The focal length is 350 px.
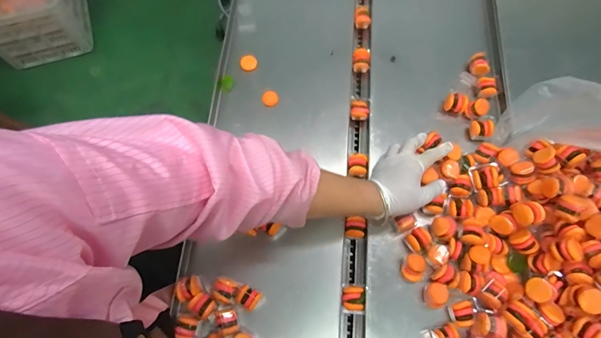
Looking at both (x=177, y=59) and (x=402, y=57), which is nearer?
(x=402, y=57)

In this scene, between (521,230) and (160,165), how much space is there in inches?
18.83

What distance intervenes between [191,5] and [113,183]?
1.52 metres

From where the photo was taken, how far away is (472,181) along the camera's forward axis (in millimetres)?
522

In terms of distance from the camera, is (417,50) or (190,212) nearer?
(190,212)

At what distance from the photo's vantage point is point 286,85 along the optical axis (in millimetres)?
609

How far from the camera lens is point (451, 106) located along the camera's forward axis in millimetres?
578

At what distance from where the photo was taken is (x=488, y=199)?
20.24 inches

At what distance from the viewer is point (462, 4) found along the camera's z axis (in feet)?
3.12

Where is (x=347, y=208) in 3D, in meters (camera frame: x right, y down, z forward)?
(0.062, 0.052, 0.451)

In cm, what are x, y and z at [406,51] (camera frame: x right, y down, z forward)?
(32.7, -36.1, 106.3)

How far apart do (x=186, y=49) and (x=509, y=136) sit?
58.83 inches

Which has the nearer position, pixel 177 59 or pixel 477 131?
pixel 477 131

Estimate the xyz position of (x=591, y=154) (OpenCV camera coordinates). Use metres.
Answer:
(0.423, -0.021, 0.503)

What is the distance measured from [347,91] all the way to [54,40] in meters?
1.41

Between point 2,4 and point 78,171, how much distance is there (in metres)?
1.60

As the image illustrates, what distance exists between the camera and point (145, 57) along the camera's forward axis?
165.3 centimetres

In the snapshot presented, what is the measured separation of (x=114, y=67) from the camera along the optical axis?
5.468ft

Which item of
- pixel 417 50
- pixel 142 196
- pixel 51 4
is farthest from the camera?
pixel 51 4

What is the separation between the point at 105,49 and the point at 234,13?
129.7 centimetres

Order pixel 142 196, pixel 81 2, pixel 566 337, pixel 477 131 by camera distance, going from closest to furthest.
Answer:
pixel 142 196 < pixel 566 337 < pixel 477 131 < pixel 81 2

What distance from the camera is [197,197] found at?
0.33 meters

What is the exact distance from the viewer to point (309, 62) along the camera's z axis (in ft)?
2.03
